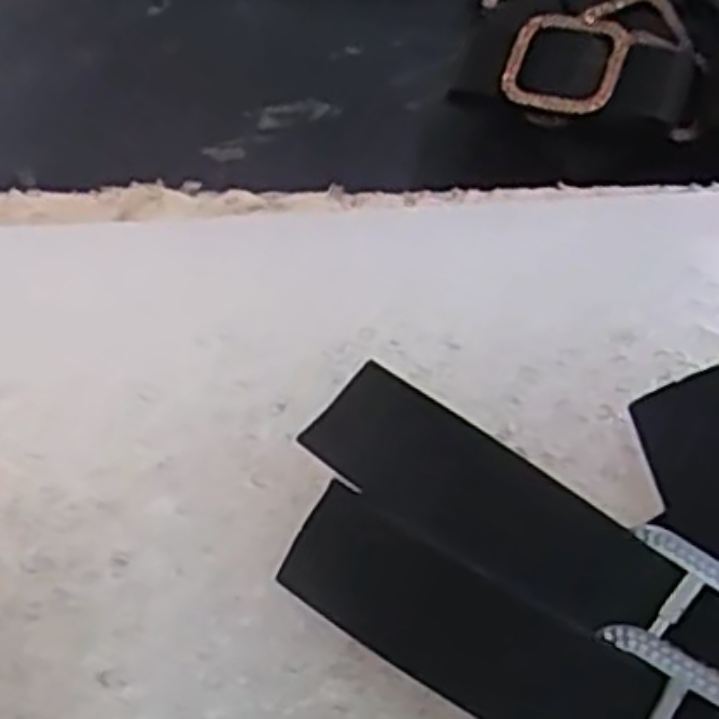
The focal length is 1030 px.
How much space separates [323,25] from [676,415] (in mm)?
204

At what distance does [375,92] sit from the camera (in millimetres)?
311

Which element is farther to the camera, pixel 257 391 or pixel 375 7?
pixel 375 7

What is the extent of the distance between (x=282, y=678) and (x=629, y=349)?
88 mm

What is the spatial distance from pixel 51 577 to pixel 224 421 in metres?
0.041

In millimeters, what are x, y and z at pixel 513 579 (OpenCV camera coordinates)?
(23, 33, 150)

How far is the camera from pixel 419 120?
0.295 metres

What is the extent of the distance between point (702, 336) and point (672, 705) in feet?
0.261

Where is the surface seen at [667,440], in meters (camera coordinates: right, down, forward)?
(0.052, 0.014, 0.173)

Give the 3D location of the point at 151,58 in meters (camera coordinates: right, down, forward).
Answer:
(-0.064, -0.092, 0.329)

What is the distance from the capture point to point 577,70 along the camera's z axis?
0.889ft

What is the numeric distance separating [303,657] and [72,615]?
4.0 centimetres

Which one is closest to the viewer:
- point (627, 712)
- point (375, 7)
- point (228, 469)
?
point (627, 712)

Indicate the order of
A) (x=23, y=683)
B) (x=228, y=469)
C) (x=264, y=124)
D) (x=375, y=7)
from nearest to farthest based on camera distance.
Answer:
(x=23, y=683) → (x=228, y=469) → (x=264, y=124) → (x=375, y=7)

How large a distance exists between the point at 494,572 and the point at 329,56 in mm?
214

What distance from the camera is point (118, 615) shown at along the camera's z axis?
0.549 ft

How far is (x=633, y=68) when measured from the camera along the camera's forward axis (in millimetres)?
271

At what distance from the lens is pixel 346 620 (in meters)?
0.159

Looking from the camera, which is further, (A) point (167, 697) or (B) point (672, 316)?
(B) point (672, 316)

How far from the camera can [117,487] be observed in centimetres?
18.2

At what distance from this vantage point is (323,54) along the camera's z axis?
325mm

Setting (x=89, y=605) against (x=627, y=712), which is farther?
(x=89, y=605)

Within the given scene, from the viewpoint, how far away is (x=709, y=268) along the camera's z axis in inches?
7.95
